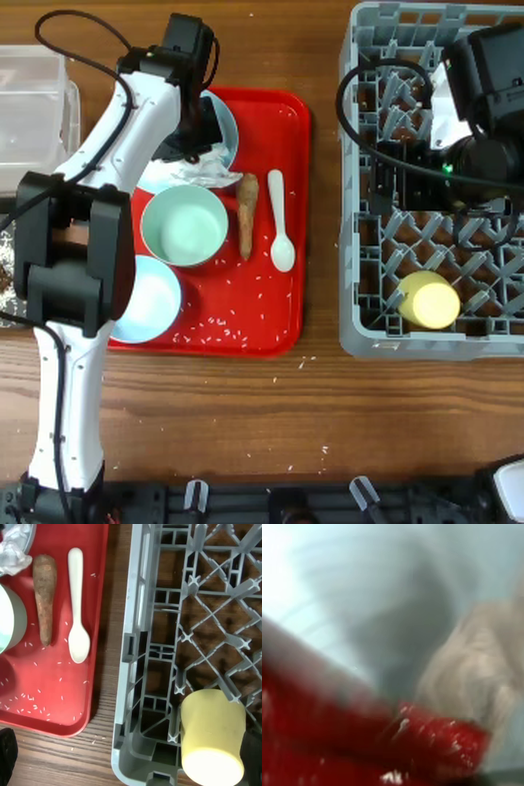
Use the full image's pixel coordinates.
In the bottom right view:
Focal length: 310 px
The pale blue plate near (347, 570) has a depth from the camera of 86 millimetres.
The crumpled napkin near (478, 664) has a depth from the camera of 91 millimetres.
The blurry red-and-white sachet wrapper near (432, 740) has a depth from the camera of 89 millimetres.
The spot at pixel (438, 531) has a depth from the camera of 81 millimetres.
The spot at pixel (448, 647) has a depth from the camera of 92 millimetres.
